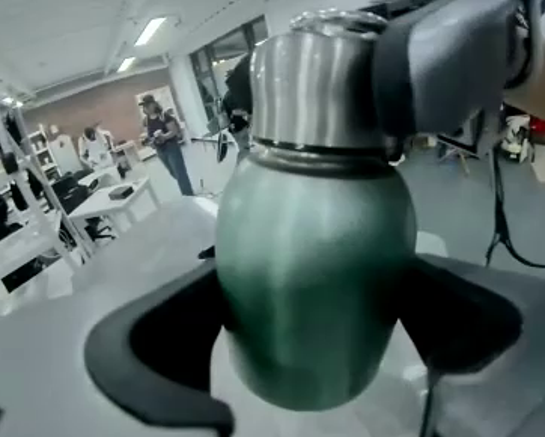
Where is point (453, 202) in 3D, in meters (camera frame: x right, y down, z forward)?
(1.590, -0.050, 1.654)

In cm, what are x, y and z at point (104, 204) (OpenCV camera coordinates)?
(-170.8, -5.4, 214.6)

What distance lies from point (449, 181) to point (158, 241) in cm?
241.6

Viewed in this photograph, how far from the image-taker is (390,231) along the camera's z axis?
7.1 cm

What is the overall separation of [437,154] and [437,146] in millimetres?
220

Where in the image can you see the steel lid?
(310, 95)

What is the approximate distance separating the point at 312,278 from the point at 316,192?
28mm

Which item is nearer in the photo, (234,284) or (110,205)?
(234,284)

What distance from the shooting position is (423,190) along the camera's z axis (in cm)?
190.7

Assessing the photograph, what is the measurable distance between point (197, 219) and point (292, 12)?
332.6 centimetres

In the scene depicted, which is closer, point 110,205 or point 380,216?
point 380,216

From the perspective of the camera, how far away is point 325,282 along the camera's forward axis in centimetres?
7.5

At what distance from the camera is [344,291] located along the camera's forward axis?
76 millimetres

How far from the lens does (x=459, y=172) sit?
1857 millimetres

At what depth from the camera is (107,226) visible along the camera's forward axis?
10.880 feet

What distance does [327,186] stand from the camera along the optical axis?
0.07 m

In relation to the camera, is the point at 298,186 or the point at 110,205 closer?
the point at 298,186

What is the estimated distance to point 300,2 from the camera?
2225 mm
